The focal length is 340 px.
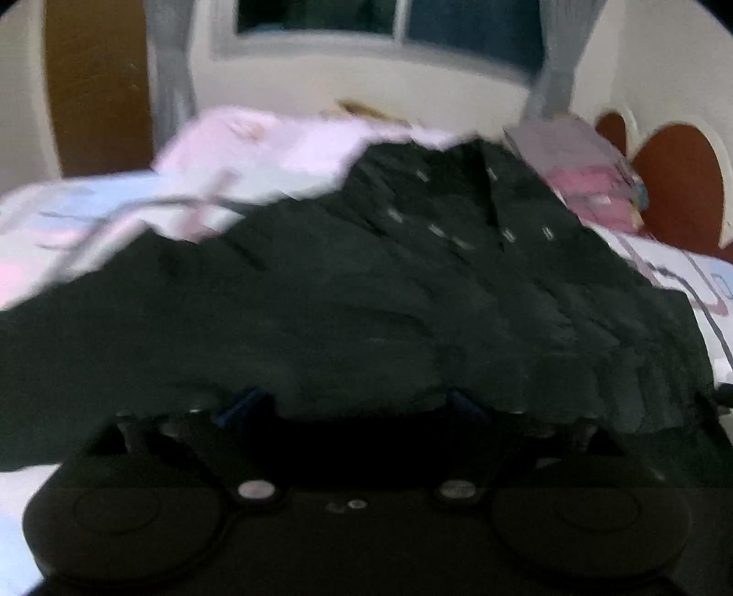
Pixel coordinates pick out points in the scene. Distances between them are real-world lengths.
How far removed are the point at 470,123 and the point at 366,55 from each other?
613mm

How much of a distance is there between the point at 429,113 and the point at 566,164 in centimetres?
72.7

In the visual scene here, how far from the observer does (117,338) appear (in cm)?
15.2

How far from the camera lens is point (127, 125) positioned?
1.289m

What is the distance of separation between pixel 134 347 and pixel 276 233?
0.421 ft

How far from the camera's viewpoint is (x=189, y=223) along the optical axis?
1.054 ft

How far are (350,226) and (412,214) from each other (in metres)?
0.066

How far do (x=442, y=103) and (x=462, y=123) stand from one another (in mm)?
146

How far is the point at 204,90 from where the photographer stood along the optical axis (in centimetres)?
128.3

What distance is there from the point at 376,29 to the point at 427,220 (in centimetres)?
153.7

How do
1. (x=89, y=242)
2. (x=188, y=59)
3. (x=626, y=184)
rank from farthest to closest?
(x=188, y=59) > (x=626, y=184) > (x=89, y=242)

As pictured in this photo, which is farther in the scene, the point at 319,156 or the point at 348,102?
the point at 348,102

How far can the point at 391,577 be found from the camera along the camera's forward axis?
4.1 cm

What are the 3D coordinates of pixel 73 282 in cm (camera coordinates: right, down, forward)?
(-20.0, -2.0, 17.2)

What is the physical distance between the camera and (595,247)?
269mm

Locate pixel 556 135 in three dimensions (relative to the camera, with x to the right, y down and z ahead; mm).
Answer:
(844, -762, 1159)

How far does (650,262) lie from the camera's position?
0.376 metres

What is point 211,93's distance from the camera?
130.4 centimetres

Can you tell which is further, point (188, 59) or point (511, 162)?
point (188, 59)

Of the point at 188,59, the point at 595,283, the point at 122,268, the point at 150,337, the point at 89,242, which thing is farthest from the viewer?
the point at 188,59

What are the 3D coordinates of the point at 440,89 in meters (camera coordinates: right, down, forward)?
(0.379, -1.072, 1.360)

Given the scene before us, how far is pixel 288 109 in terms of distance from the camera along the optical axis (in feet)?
4.612
